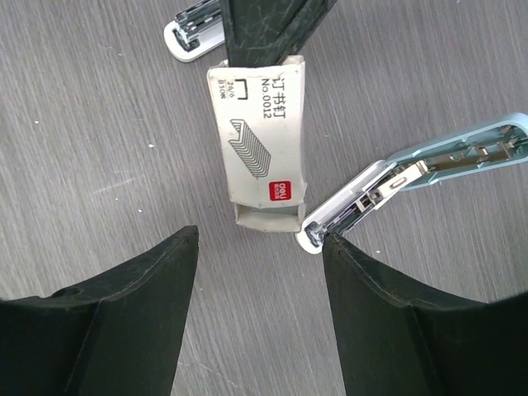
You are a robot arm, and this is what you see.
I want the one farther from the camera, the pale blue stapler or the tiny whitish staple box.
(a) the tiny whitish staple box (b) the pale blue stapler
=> (b)
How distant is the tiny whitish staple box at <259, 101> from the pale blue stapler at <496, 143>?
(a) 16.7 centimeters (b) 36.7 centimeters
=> (a)
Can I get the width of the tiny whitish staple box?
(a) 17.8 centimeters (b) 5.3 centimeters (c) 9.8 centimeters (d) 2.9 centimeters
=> (d)
